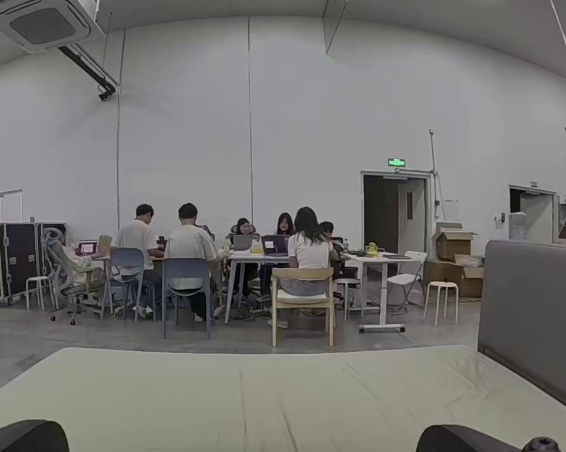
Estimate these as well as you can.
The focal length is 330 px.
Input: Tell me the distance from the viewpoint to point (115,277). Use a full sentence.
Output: Point (115,277) is at a depth of 332.8 cm.
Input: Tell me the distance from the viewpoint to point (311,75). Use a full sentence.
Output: Point (311,75) is at a depth of 621.9 cm.
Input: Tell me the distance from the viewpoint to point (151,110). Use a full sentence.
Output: Point (151,110) is at a depth of 594.1 cm.
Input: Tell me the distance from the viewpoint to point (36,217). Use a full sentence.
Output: Point (36,217) is at a depth of 568.9 cm.
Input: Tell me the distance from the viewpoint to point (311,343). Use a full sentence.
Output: Point (311,343) is at a depth of 295.3 cm.
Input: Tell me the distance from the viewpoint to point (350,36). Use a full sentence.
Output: Point (350,36) is at a depth of 630.2 cm.
